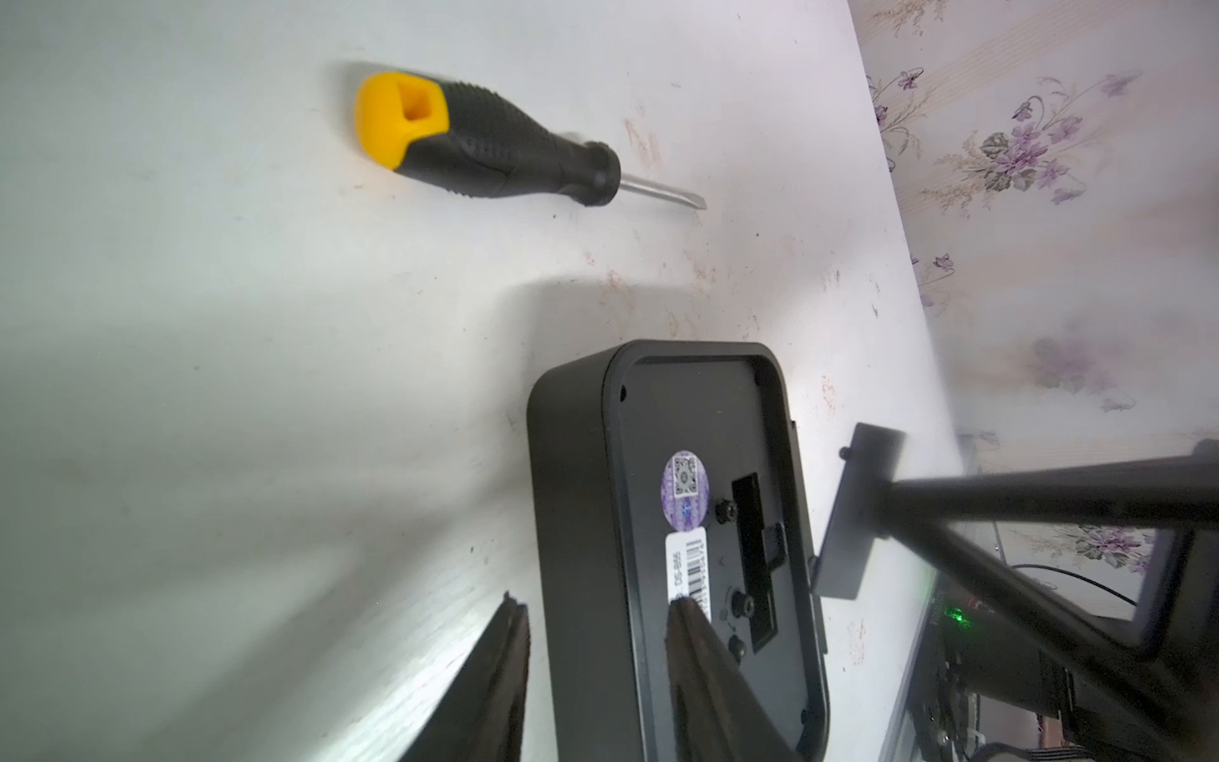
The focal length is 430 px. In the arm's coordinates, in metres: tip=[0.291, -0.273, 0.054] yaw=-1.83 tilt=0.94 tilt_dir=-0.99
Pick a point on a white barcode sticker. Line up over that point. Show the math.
White barcode sticker: pixel (687, 564)
Going straight down, the gripper lands at: (504, 577)
Gap right in the picture ≈ 0.037 m
Gap up in the picture ≈ 0.004 m
Picture right, in the arm's axes = (cos(yaw), sin(yaw)) = (cos(-1.83), sin(-1.83)) = (-0.256, -0.967)
Picture up, in the arm's axes = (-sin(yaw), cos(yaw)) = (0.967, -0.256)
Move = gap right × picture right + gap up × picture up = 0.037 × (-0.256, -0.967) + 0.004 × (0.967, -0.256) = (-0.006, -0.037) m
Goal = tip + move = (0.291, -0.273) + (-0.006, -0.037) = (0.285, -0.310) m
Distance to move = √((-0.006)² + (-0.037)²) = 0.037 m
Already lined up (within 0.02 m)? 0.037 ≥ 0.02, so no
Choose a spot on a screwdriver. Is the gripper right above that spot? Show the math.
Screwdriver: pixel (446, 133)
Going straight down, the gripper lands at: (504, 577)
Gap right in the picture ≈ -0.034 m
Gap up in the picture ≈ 0.105 m
Picture right, in the arm's axes = (cos(yaw), sin(yaw)) = (cos(-1.83), sin(-1.83)) = (-0.256, -0.967)
Picture up, in the arm's axes = (-sin(yaw), cos(yaw)) = (0.967, -0.256)
Move = gap right × picture right + gap up × picture up = -0.034 × (-0.256, -0.967) + 0.105 × (0.967, -0.256) = (0.110, 0.006) m
Goal = tip + move = (0.291, -0.273) + (0.110, 0.006) = (0.401, -0.267) m
Distance to move = √(0.110² + 0.006²) = 0.110 m
Lined up (within 0.02 m)? 0.110 ≥ 0.02, so no
